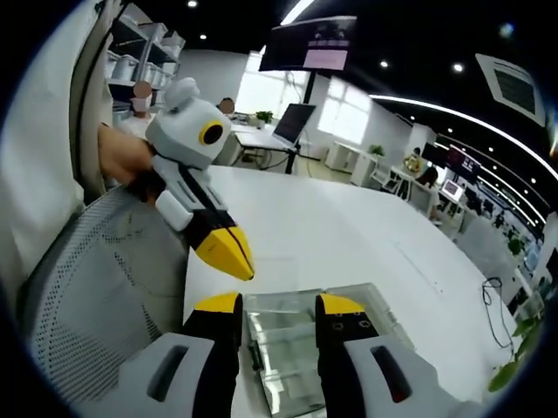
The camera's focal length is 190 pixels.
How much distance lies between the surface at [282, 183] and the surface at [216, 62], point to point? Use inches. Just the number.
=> 187.2
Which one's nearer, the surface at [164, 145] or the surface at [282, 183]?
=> surface at [164, 145]
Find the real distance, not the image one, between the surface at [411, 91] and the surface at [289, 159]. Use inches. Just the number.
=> 183.3
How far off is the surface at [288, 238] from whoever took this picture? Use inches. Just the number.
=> 16.4
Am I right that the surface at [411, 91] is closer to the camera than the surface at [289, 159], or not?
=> No
